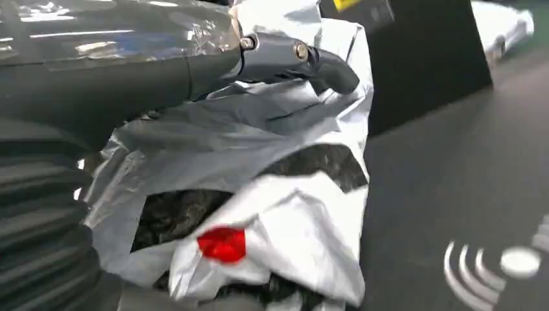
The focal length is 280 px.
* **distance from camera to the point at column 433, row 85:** 22 cm
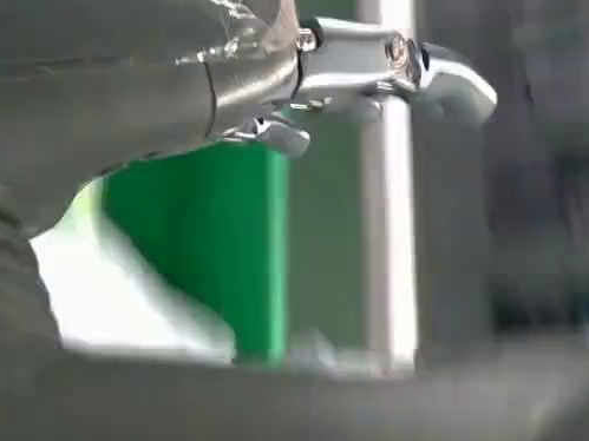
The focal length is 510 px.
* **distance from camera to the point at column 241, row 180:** 38 cm
